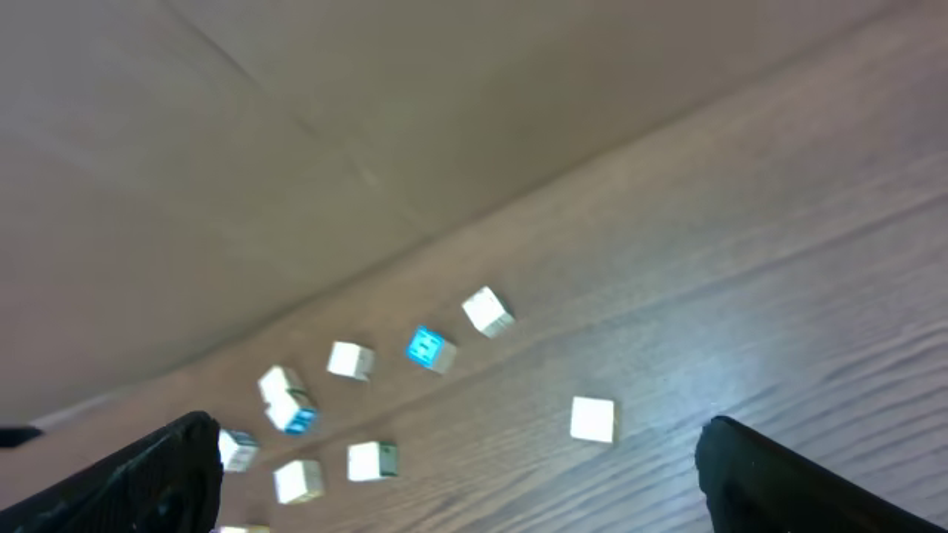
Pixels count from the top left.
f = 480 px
### Would the whitish cube at (298, 478) be cut away before the middle if you cropped the photo bit by bit from its right side?
[1] yes [2] no
[2]

### For the whitish cube at (298, 478) to be deleted by the crop, which half of the frame should be trimmed off, right or left?
[1] right [2] left
[2]

